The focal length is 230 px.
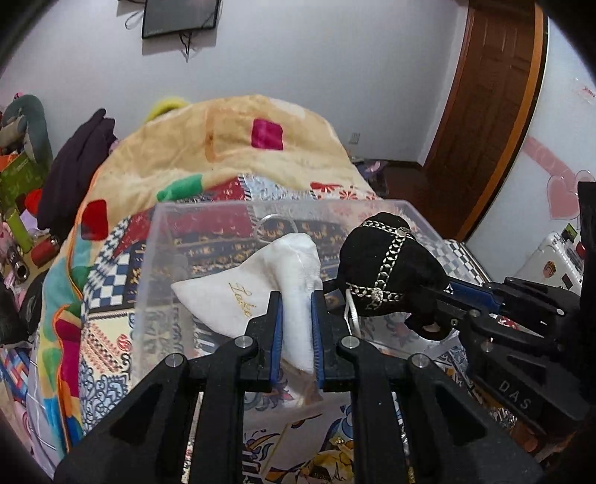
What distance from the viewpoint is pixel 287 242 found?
142mm

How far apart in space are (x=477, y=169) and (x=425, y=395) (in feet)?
6.712

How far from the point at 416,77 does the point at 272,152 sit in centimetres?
169.6

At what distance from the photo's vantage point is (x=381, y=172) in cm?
141.6

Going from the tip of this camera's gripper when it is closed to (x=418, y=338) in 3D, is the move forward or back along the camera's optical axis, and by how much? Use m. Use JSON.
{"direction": "forward", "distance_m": 0.055}

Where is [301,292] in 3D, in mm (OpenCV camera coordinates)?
(2, 27, 116)

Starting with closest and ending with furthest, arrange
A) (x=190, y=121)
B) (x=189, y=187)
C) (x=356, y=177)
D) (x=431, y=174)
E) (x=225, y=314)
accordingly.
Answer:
(x=225, y=314)
(x=189, y=187)
(x=190, y=121)
(x=356, y=177)
(x=431, y=174)

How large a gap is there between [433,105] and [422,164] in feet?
2.079

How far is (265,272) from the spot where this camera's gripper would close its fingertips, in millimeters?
27

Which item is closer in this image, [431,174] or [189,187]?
[189,187]

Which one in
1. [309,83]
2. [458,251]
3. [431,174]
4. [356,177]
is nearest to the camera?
[458,251]

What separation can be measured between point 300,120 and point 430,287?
1.987 ft

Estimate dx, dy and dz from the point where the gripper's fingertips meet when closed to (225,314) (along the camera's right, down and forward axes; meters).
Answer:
(-0.045, 0.012, 0.003)

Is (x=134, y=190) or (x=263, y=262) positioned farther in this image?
(x=134, y=190)

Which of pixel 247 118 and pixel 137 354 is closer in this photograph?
pixel 137 354

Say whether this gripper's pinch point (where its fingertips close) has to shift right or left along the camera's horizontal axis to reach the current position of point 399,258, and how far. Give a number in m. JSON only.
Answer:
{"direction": "right", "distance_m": 0.063}

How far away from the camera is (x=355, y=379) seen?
0.063m

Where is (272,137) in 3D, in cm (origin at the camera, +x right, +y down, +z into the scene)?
(-6.7, -26.0, 53.8)

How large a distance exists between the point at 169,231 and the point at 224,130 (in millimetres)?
418

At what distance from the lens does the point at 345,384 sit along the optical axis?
0.210 ft

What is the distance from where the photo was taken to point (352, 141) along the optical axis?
162.0 cm

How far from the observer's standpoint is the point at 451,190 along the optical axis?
1691 mm

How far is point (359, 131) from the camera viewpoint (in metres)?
1.572

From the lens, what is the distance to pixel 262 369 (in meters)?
0.068

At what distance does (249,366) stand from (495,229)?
53.66 inches

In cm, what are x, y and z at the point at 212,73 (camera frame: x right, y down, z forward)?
(-47.2, -91.9, 95.1)

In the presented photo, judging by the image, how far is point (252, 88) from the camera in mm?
1100
